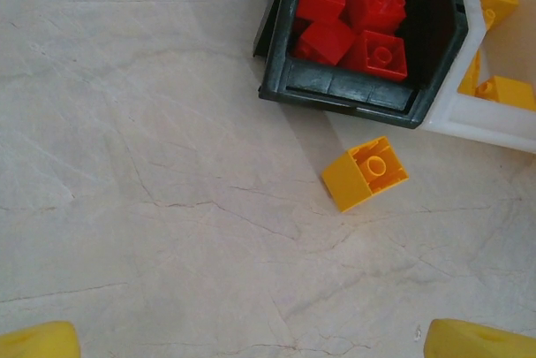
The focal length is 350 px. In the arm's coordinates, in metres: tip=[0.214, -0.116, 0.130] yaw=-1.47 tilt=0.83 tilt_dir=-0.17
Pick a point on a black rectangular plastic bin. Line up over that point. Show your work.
Black rectangular plastic bin: pixel (433, 30)
Going straight down, the gripper lands at: (194, 335)
Error right in the image ≈ 0.142 m
Error up in the image ≈ 0.190 m
Image right, in the arm's axes = (cos(yaw), sin(yaw)) = (cos(-1.47), sin(-1.47)) = (0.101, -0.995)
Image up, in the arm's axes = (-sin(yaw), cos(yaw)) = (0.995, 0.101)
Move = error right · image right + error up · image up = 0.142 · (0.101, -0.995) + 0.190 · (0.995, 0.101) = (0.203, -0.122) m
Target = tip + move = (0.214, -0.116) + (0.203, -0.122) = (0.417, -0.238) m
Length of the move = √(0.203² + (-0.122)²) = 0.237 m
Lined up already (within 0.02 m)? 0.237 ≥ 0.02, so no
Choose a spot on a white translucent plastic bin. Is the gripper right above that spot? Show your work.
White translucent plastic bin: pixel (470, 118)
Going straight down, the gripper lands at: (194, 335)
Error right in the image ≈ 0.185 m
Error up in the image ≈ 0.144 m
Image right, in the arm's axes = (cos(yaw), sin(yaw)) = (cos(-1.47), sin(-1.47)) = (0.101, -0.995)
Image up, in the arm's axes = (-sin(yaw), cos(yaw)) = (0.995, 0.101)
Move = error right · image right + error up · image up = 0.185 · (0.101, -0.995) + 0.144 · (0.995, 0.101) = (0.162, -0.170) m
Target = tip + move = (0.214, -0.116) + (0.162, -0.170) = (0.376, -0.286) m
Length of the move = √(0.162² + (-0.170)²) = 0.235 m
Lined up (within 0.02 m)? 0.235 ≥ 0.02, so no
